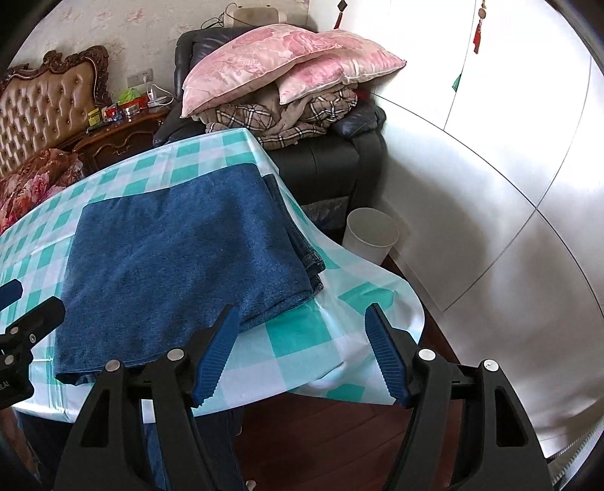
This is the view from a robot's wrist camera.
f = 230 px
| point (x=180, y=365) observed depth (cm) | 7 |
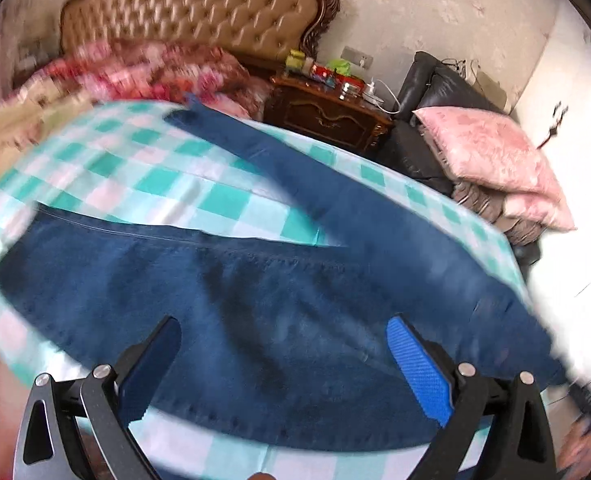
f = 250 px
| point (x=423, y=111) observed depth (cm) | 92 |
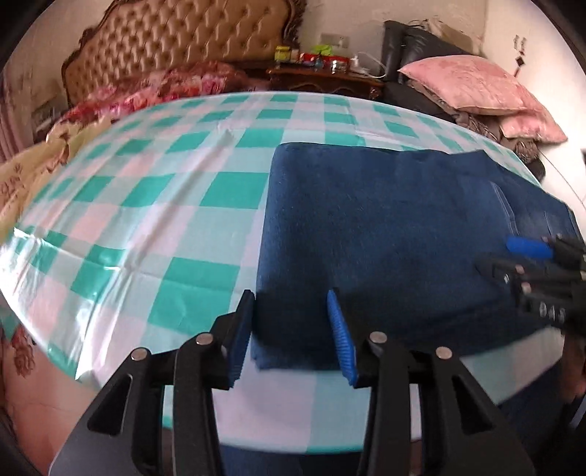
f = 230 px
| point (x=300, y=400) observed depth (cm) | 10 |
